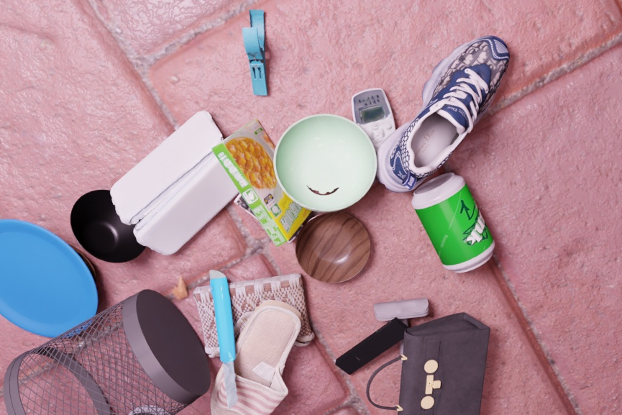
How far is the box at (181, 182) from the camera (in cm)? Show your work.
Edges: (121, 222), (222, 135)
Real size parallel to the image plane ≈ 20.8 cm
Apparent size = √((222 - 121)² + (222 - 135)²) = 133 px
Focal length ≈ 660 px
Distance = focal length · real size / apparent size = 660 · 20.8 / 133 = 103.2 cm
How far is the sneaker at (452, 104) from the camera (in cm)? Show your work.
Edges: (497, 37), (390, 190)
Real size parallel to the image plane ≈ 26.7 cm
Apparent size = √((497 - 390)² + (190 - 37)²) = 187 px
Distance = focal length · real size / apparent size = 660 · 26.7 / 187 = 94.2 cm
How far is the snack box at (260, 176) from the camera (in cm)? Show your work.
Edges: (232, 133), (294, 235)
Real size parallel to the image plane ≈ 17.7 cm
Apparent size = √((294 - 232)² + (235 - 133)²) = 119 px
Distance = focal length · real size / apparent size = 660 · 17.7 / 119 = 98.2 cm
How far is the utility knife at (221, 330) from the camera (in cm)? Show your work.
Edges: (217, 270), (234, 404)
Real size parallel to the image plane ≈ 21.4 cm
Apparent size = √((234 - 217)² + (404 - 270)²) = 135 px
Distance = focal length · real size / apparent size = 660 · 21.4 / 135 = 104.6 cm
